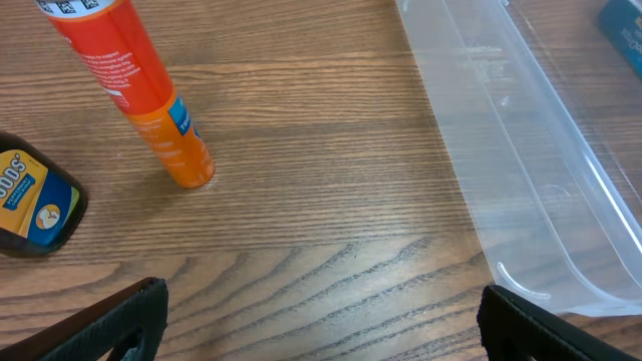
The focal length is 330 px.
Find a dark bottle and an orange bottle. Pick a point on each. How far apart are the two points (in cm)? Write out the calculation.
Dark bottle: at (43, 196), depth ≈ 17.4 cm
Orange bottle: at (98, 24), depth ≈ 11.9 cm
Offset in the image plane ≈ 9.4 cm
Depth offset = 17.4 - 11.9 = 5.5 cm
Straight-line distance = sqrt(offset in the image plane^2 + depth offset^2) = sqrt(9.4^2 + 5.5^2) = 10.9 cm
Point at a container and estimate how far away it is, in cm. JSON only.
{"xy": [534, 86], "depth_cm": 25.9}
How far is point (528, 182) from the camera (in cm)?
21.5
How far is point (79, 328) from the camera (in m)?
0.063
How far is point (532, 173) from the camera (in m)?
0.218
